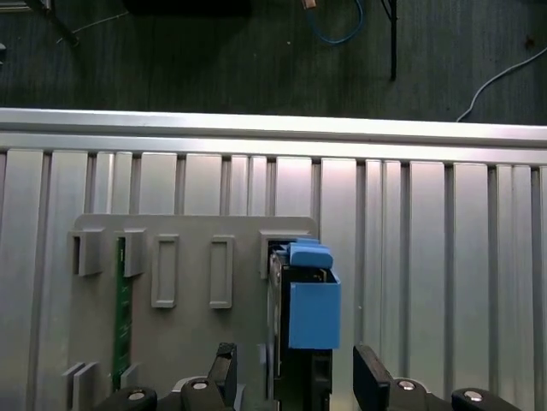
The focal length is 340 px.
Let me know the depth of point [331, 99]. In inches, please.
around 45.3in

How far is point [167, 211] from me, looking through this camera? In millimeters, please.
around 293mm

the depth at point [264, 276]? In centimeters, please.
around 25.6cm

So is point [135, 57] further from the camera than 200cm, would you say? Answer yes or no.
no

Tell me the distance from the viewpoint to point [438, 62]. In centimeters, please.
around 117.7cm

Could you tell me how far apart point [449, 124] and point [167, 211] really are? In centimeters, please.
around 26.4cm

